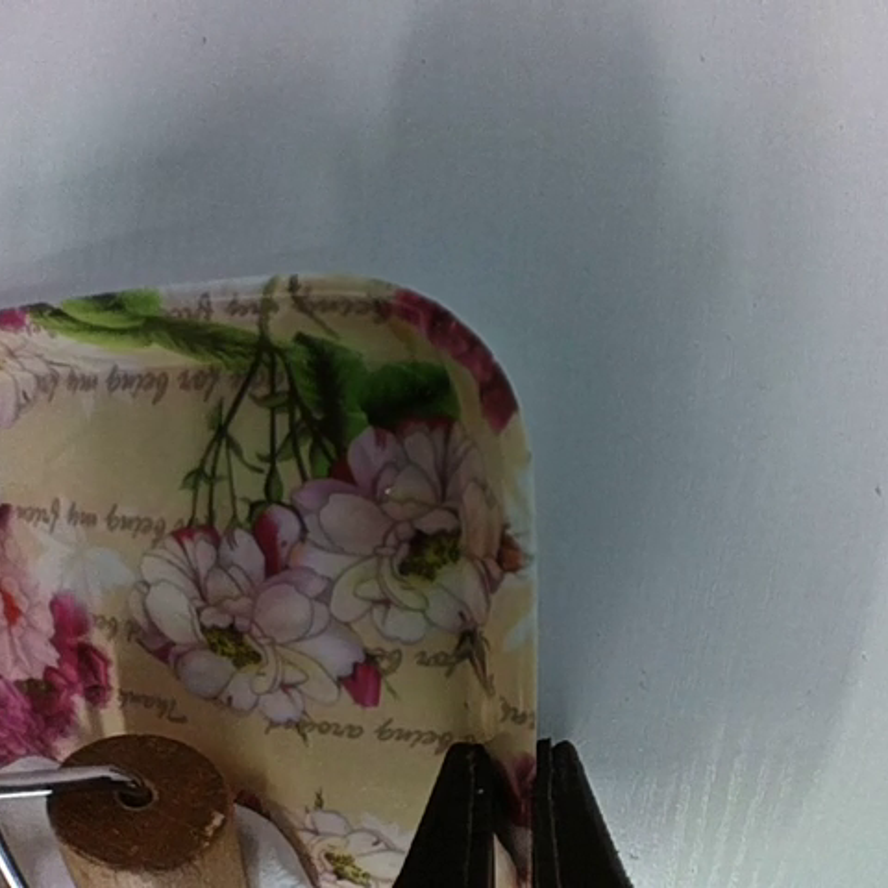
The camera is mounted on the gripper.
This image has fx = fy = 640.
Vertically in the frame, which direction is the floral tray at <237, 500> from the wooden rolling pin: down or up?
Up.
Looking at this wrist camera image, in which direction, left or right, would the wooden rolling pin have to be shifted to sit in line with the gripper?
Right.
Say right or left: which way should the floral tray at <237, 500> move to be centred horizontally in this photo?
Right.
